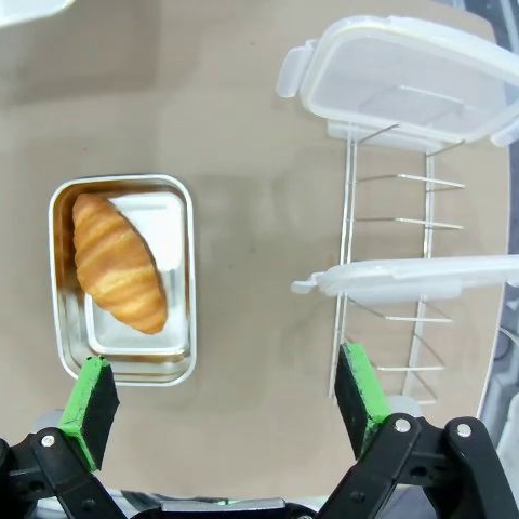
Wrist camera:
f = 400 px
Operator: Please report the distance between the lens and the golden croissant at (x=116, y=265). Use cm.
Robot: 33 cm
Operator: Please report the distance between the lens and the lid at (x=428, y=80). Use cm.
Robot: 24 cm
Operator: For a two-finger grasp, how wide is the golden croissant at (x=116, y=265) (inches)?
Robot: 3 in
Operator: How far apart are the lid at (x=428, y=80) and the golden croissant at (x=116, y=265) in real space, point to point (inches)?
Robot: 12 in
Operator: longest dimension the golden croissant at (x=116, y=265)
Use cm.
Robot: 14 cm
